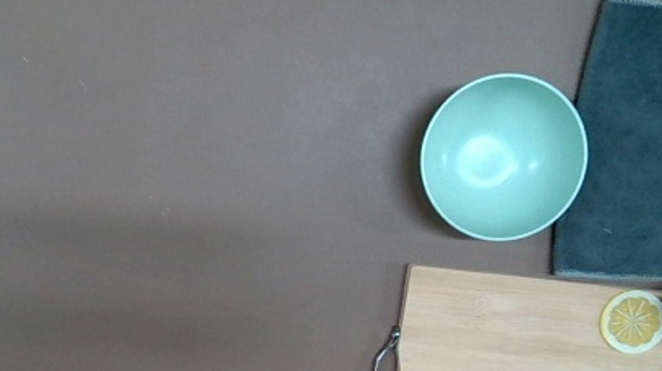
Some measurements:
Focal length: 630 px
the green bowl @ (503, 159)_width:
13 centimeters
